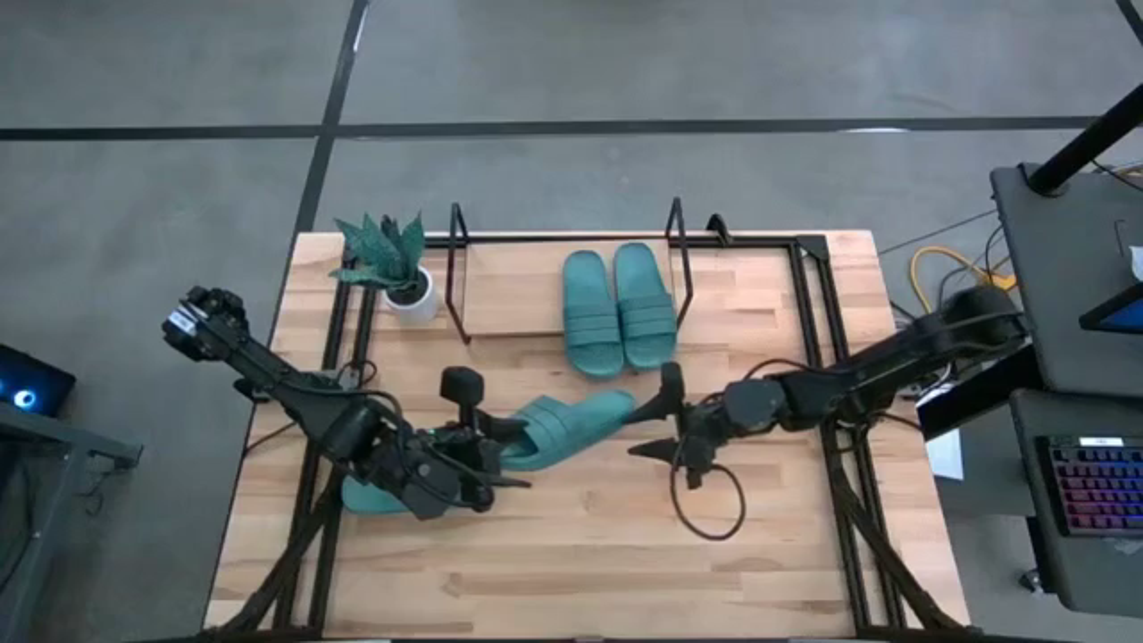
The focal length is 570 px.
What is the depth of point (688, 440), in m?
0.743
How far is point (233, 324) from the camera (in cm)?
63.8
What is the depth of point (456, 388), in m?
0.704
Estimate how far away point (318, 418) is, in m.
0.619
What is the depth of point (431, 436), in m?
0.683
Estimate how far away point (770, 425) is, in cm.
78.1
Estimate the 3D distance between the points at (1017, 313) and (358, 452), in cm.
78.5
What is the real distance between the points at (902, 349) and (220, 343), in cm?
80.0
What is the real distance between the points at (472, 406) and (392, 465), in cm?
13.0
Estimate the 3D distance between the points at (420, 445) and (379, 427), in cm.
5.6
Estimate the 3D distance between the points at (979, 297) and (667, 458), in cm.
44.5
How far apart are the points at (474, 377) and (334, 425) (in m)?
0.163
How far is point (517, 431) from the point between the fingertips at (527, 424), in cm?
2.4
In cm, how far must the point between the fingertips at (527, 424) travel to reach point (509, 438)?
3.7
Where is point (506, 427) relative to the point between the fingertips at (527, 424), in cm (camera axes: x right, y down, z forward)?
-2.6, -0.1, -3.3
